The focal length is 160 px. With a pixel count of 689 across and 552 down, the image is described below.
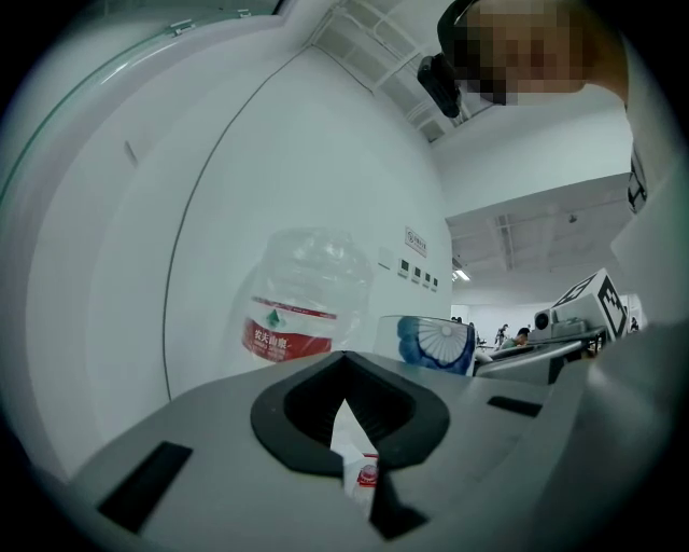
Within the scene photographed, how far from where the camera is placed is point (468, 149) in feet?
4.01

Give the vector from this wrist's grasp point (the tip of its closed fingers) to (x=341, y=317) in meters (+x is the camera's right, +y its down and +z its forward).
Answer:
(-0.011, 0.027, 0.177)

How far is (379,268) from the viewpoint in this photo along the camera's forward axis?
0.72 m

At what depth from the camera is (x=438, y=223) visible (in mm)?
1219

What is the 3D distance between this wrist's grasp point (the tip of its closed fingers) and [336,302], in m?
0.18

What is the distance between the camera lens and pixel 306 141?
0.56 metres

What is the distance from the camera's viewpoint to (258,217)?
1.440ft

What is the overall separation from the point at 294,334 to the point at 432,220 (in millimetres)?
1295

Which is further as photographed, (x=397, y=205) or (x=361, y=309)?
(x=397, y=205)

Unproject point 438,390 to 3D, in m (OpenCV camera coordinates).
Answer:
(0.038, 0.047, 0.051)

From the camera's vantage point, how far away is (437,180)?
1420 mm

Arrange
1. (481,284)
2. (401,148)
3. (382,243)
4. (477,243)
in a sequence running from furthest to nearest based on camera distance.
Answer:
(481,284)
(477,243)
(401,148)
(382,243)

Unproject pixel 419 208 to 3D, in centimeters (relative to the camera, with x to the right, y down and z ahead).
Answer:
(53.4, -45.5, 104.0)

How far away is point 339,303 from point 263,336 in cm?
14.4

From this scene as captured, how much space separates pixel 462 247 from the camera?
362.1 centimetres

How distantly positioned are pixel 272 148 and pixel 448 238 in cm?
148.0

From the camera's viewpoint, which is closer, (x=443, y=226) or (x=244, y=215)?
(x=244, y=215)

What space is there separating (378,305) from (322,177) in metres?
0.58

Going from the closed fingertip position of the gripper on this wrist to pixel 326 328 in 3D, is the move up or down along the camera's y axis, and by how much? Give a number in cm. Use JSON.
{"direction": "down", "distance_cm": 4.0}

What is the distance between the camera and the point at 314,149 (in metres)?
0.58

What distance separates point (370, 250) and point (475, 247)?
4313mm

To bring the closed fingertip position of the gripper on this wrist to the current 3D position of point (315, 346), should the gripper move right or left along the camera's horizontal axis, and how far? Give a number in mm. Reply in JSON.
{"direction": "left", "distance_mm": 53}

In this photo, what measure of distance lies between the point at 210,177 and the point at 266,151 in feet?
0.71

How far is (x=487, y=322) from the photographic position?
190.39 inches

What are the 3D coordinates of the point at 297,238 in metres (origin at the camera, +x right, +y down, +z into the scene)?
(-0.087, -0.065, 0.299)

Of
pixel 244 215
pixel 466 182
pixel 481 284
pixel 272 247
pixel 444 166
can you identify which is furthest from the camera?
pixel 481 284
